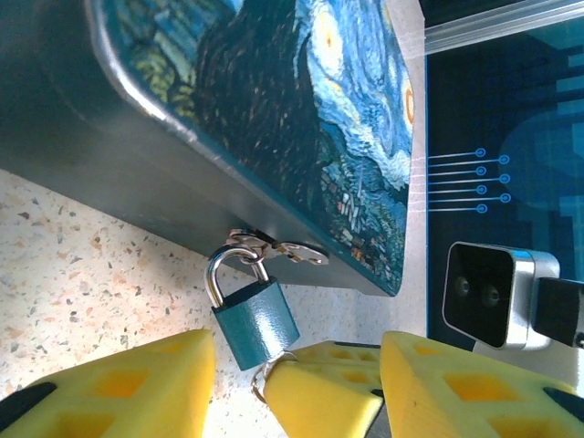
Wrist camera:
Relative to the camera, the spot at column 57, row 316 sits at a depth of 109mm.
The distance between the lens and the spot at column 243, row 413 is 185mm.
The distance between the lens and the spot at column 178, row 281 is 151mm.
